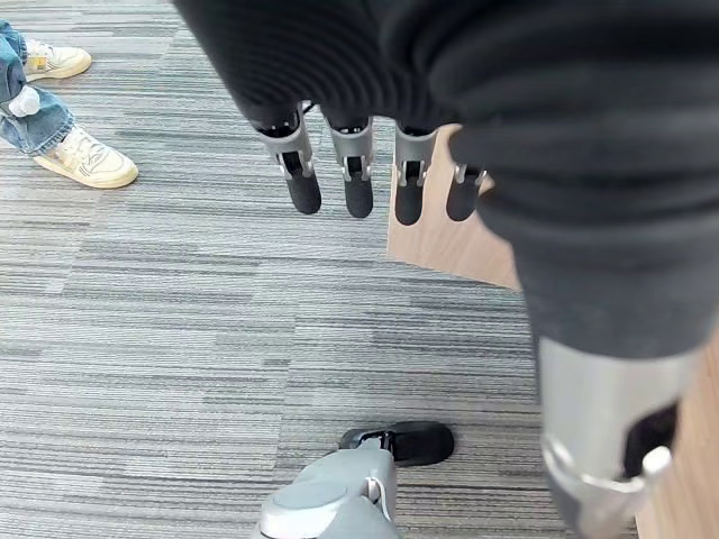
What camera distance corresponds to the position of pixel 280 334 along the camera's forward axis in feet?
2.097

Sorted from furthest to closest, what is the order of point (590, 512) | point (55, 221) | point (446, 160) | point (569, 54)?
point (55, 221) → point (446, 160) → point (590, 512) → point (569, 54)

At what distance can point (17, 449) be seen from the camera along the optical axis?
0.559m

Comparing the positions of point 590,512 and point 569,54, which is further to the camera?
point 590,512

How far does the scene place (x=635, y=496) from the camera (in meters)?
0.080

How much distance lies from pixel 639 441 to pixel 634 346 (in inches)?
1.01

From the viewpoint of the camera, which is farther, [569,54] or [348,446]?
[348,446]

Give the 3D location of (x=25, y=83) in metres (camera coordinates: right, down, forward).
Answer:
(-0.687, -0.419, 0.697)

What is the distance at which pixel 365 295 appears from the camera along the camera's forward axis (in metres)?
0.666

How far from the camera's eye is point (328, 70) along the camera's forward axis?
7.4cm

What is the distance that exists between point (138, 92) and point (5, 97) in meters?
0.290

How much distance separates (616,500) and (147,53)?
130.3cm

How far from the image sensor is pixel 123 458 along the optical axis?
55.8cm

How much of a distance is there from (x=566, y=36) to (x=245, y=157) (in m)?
0.868

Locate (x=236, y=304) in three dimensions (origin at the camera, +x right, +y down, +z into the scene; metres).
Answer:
(-0.245, 0.027, 0.663)

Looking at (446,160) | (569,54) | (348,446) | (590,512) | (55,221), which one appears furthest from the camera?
(55,221)

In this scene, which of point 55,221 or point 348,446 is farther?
point 55,221

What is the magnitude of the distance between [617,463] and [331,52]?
0.344ft

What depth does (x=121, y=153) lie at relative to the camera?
815 mm

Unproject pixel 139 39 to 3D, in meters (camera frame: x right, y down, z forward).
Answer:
(-0.638, -0.709, 0.988)

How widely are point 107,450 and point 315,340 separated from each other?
367 millimetres

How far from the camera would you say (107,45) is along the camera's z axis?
38.45 inches

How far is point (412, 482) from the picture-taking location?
1.781 feet
